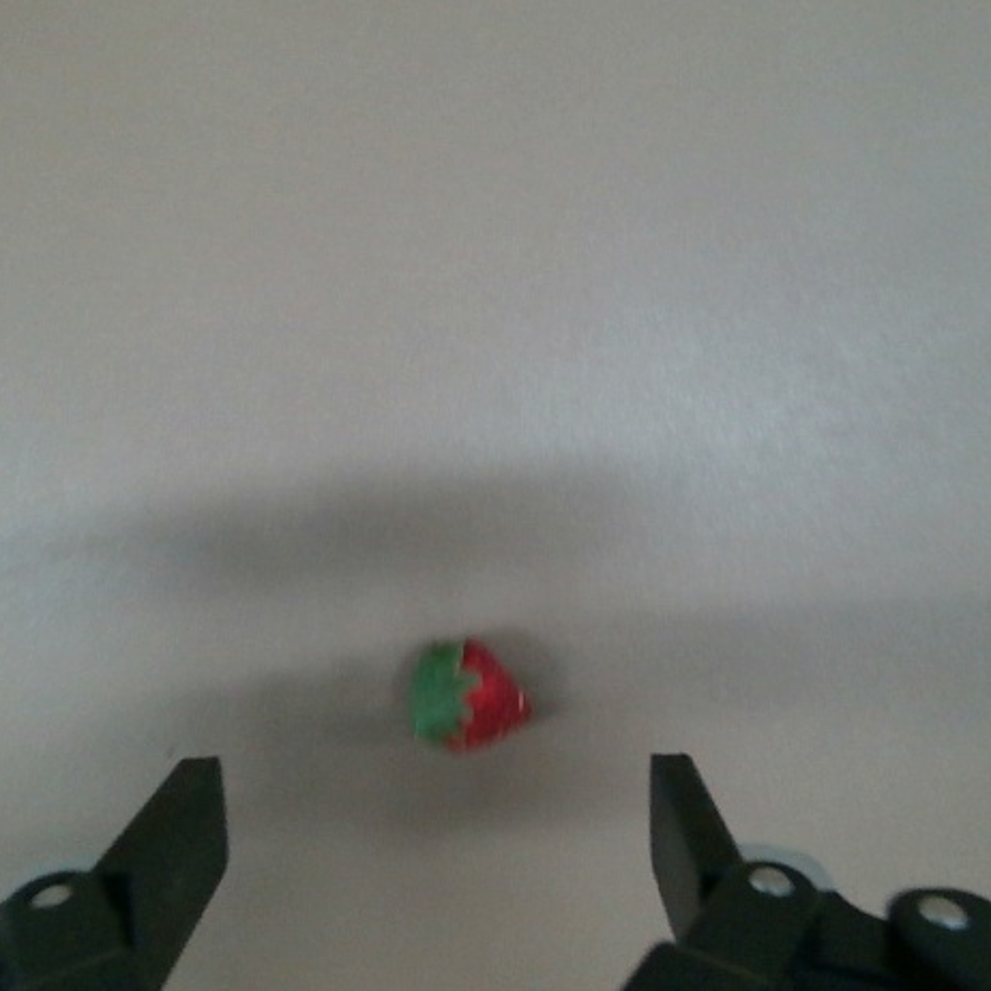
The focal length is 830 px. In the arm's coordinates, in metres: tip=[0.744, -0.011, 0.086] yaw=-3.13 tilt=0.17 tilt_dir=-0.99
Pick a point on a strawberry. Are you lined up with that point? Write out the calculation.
Strawberry: at (468, 698)
Where the gripper would land: (480, 684)
Gap right in the picture ≈ -0.004 m
Gap up in the picture ≈ -0.004 m
Picture right, in the arm's axes = (cos(yaw), sin(yaw)) = (cos(-3.13), sin(-3.13)) = (-1.000, -0.012)
Picture up, in the arm's axes = (-sin(yaw), cos(yaw)) = (0.012, -1.000)
Move = gap right · picture right + gap up · picture up = -0.004 · (-1.000, -0.012) + (-0.004) · (0.012, -1.000) = (0.004, 0.004) m
Goal = tip + move = (0.744, -0.011) + (0.004, 0.004) = (0.748, -0.007) m
Distance to move = √(0.004² + 0.004²) = 0.006 m
Lined up (within 0.02 m)? 0.006 < 0.02, so yes
